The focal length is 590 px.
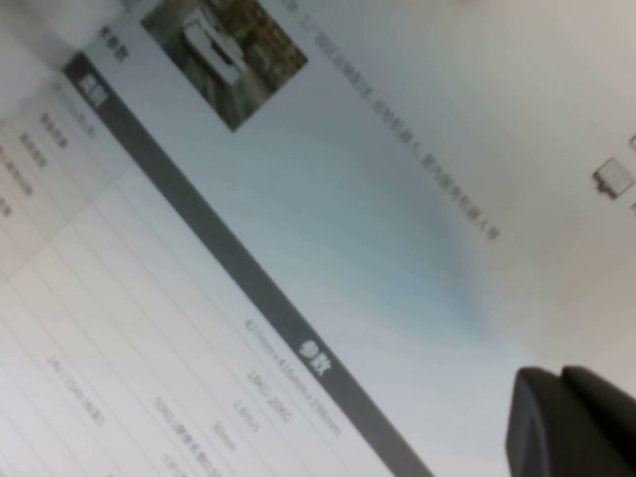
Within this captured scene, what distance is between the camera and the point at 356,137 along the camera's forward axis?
153 mm

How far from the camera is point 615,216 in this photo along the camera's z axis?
147 millimetres

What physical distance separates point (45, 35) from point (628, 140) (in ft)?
0.509

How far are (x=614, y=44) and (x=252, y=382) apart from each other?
0.123 meters

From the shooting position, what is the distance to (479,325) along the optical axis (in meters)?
0.150

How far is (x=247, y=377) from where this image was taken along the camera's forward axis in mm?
155

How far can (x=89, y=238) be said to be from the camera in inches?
6.27

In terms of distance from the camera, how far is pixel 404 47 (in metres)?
0.152

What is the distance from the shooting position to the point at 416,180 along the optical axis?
0.151 m

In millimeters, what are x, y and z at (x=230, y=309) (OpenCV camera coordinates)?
(-22, 14, 155)

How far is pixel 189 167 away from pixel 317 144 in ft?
0.112

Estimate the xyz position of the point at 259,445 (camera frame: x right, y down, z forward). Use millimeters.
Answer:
(-14, 49, 154)

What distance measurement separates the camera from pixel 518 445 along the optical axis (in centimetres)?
10.0

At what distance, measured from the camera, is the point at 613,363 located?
0.482 feet

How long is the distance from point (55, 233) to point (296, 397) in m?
0.078

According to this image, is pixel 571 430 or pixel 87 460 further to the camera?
pixel 87 460

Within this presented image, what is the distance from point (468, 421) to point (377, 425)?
0.023 metres

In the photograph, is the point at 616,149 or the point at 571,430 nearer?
the point at 571,430

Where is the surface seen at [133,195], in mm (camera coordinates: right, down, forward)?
(-47, -16, 158)

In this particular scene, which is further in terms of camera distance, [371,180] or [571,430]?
[371,180]
